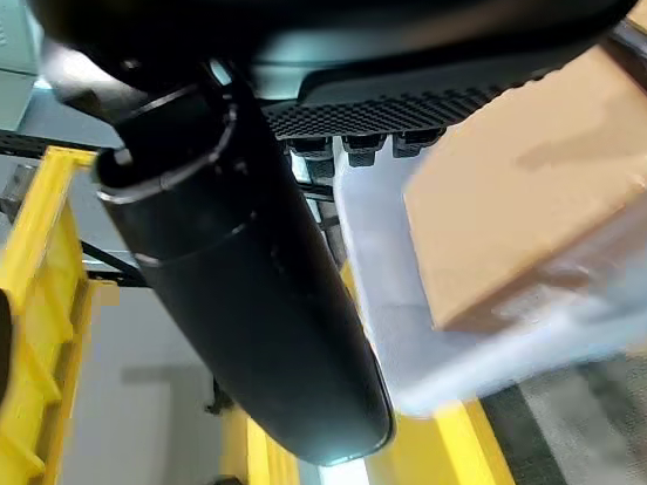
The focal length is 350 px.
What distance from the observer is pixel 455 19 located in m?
0.049

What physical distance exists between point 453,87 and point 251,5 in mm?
37

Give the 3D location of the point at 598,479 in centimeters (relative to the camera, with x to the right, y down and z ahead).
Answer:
(50.5, 43.7, 62.5)

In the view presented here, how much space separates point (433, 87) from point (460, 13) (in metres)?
0.015

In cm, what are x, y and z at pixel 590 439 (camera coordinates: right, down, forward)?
(49.7, 36.8, 64.0)

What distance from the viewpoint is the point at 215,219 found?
56 millimetres

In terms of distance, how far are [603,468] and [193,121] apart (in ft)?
2.904

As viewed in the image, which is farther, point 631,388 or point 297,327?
point 631,388

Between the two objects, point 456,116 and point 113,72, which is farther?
point 456,116

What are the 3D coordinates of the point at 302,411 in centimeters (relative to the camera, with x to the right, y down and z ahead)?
(-0.5, 3.8, 7.8)

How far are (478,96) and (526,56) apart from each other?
14mm

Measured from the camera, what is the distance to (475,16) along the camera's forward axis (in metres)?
0.049

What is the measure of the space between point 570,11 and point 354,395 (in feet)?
0.258

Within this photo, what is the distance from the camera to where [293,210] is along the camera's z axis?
6.4 centimetres

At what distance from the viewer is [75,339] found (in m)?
0.694

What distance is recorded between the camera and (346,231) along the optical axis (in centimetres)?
57.6

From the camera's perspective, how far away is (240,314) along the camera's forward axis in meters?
0.065

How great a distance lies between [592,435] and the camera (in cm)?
63.8

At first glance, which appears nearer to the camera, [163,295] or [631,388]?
[163,295]

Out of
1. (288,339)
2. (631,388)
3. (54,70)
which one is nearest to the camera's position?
(54,70)

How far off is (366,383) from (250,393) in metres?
0.028

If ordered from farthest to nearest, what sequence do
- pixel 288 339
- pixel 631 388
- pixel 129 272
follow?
pixel 129 272 → pixel 631 388 → pixel 288 339

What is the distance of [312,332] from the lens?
0.070 metres
